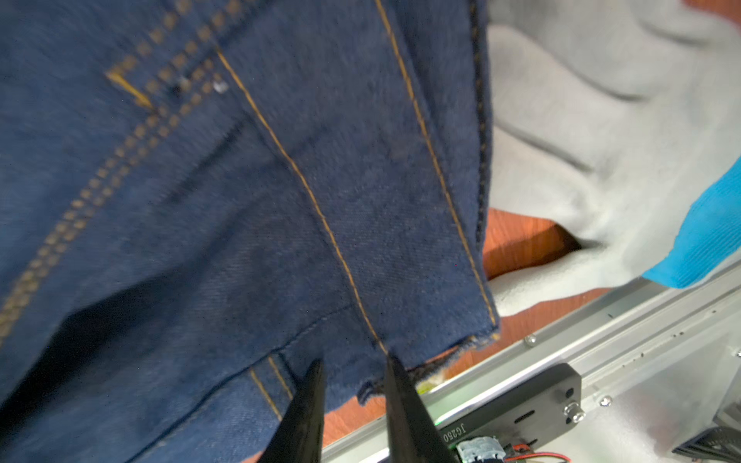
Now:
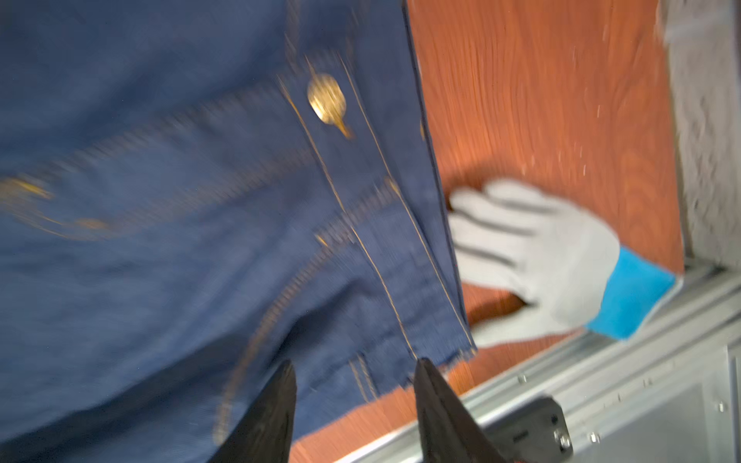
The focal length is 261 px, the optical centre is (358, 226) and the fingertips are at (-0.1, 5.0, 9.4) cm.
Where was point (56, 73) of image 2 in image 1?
out of view
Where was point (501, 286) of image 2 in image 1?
[542, 216]
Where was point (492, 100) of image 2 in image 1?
out of view
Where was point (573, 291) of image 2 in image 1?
[659, 220]
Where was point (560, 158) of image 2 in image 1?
out of view
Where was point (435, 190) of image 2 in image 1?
out of view
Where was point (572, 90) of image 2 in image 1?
out of view
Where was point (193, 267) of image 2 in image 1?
out of view
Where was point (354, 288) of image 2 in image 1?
[251, 223]
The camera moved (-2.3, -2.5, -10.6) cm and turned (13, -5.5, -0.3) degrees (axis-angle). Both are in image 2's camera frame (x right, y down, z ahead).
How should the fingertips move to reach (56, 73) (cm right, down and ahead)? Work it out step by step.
In image 1: out of view, so can't triangulate
Depth by eye: about 11.9 cm
Right of the camera: about -13.8 cm
Down from the camera: about -6.6 cm
Offset = (right, down, depth) - fingertips = (-13.8, -6.6, 11.9) - (-0.1, 5.0, 9.4) = (-13.7, -11.6, 2.5) cm
Would the fingertips close on that exact spot? no
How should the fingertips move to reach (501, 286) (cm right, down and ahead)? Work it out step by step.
In image 1: (542, 216)
Lens distortion: small
Without the rotation = (542, 216) rotated by (-13, 5.5, 0.3) degrees = (586, 279)
Disparity in x = 586 - 501 = 85 px
Pixels from centre = 586 - 358 = 228 px
Depth = (focal length * move right - pixels from centre * move ahead) / disparity = (261 * (-2.3) - 228 * (-10.6)) / 85 = (-600.3 - (-2416.8)) / 85 = 1816.5 / 85 = 21.4 cm
Right of the camera: about 11.8 cm
Down from the camera: about 4.7 cm
Offset = (right, down, depth) - fingertips = (11.8, 4.7, 21.4) - (-0.1, 5.0, 9.4) = (11.9, -0.3, 12.0) cm
Would the fingertips close on that exact spot? no
